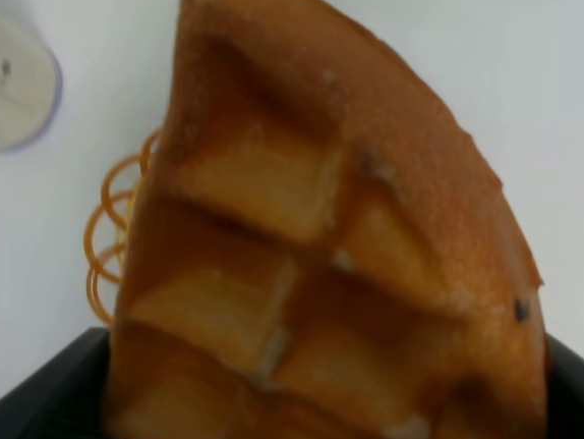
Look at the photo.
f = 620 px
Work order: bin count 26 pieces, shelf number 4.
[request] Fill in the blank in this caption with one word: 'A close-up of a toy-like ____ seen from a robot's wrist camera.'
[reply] Waffle
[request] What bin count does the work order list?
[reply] 26 pieces
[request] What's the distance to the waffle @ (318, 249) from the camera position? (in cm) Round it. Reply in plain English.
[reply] About 8 cm.
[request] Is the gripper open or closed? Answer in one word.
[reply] Open
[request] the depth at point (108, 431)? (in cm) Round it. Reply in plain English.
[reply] That's 11 cm.
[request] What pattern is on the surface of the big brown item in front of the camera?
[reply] A grid of square pockets
